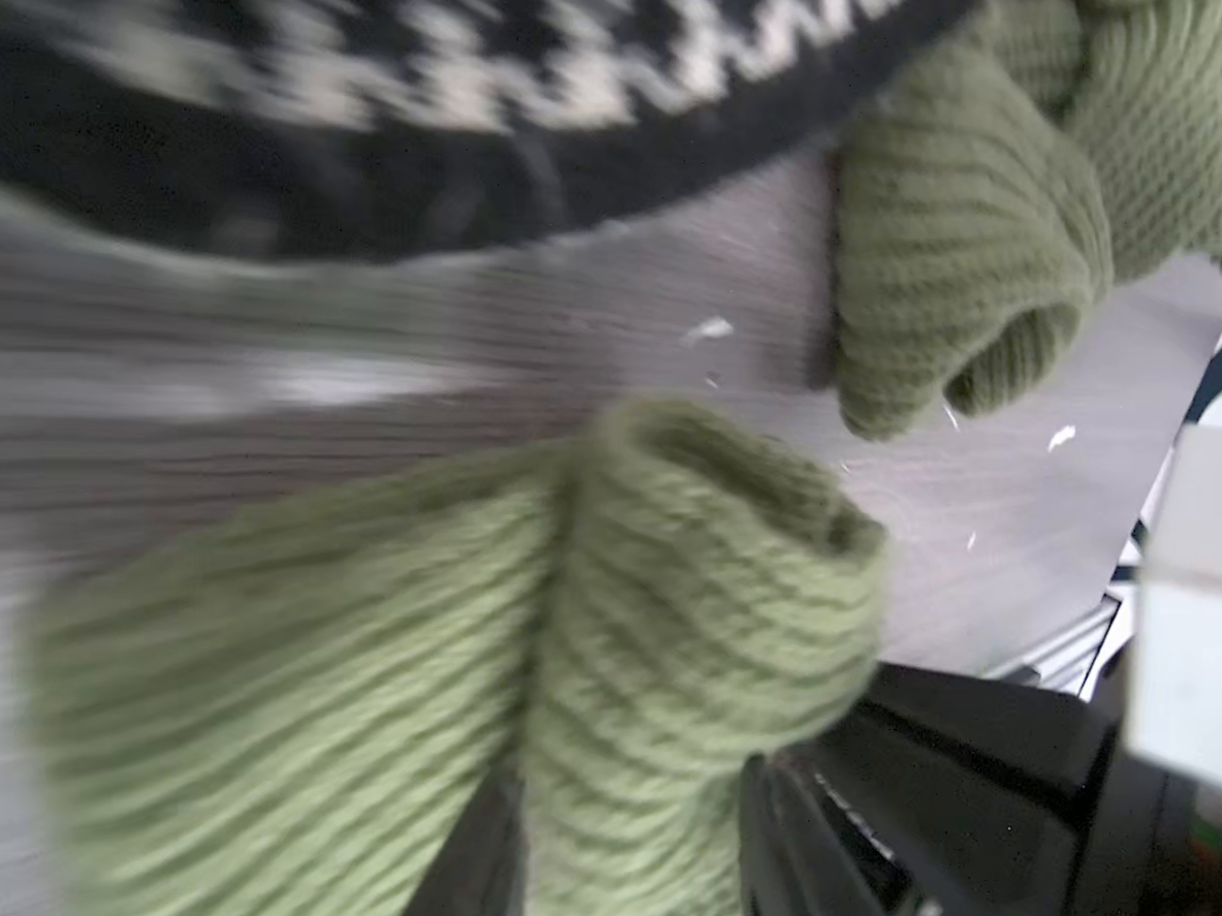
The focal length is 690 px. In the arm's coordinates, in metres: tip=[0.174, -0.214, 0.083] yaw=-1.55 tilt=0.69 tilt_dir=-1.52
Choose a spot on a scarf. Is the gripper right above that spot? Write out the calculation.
Scarf: at (688, 595)
Going straight down, the gripper lands at: (489, 655)
Offset right in the image: about 0.023 m
Offset up in the image: about 0.016 m
Image right, in the arm's axes = (cos(yaw), sin(yaw)) = (cos(-1.55), sin(-1.55)) = (0.021, -1.000)
Image up, in the arm's axes = (-sin(yaw), cos(yaw)) = (1.000, 0.021)
Move = offset right * image right + offset up * image up = 0.023 * (0.021, -1.000) + 0.016 * (1.000, 0.021) = (0.016, -0.023) m
New position = tip + move = (0.174, -0.214) + (0.016, -0.023) = (0.190, -0.237) m
Length of the move = sqrt(0.016^2 + (-0.023)^2) = 0.028 m
Lined up (within 0.02 m)? 0.028 >= 0.02, so no
